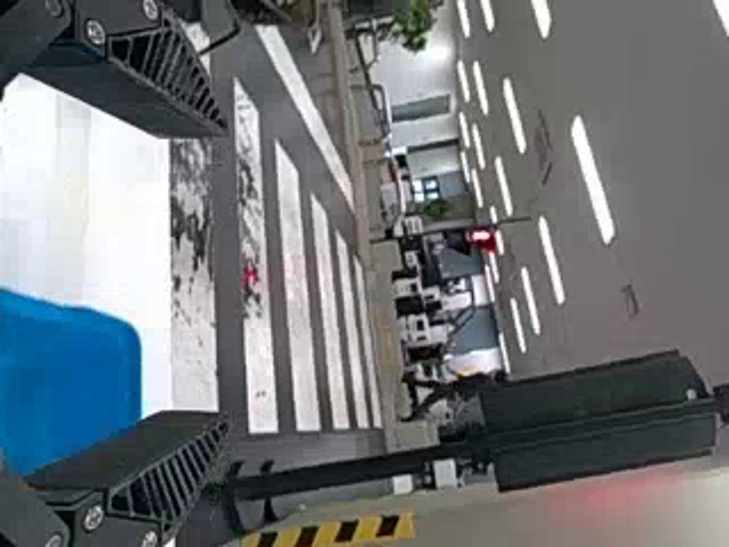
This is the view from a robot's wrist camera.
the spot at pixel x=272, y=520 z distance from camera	9ft.
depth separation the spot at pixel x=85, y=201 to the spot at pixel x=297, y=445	9ft.
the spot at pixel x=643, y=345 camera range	13ft.
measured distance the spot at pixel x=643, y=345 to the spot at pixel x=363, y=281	13ft.
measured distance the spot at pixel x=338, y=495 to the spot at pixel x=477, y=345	24ft.
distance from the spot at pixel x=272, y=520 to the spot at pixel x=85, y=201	8ft.
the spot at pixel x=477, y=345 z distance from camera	35ft.
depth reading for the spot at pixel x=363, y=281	23ft.
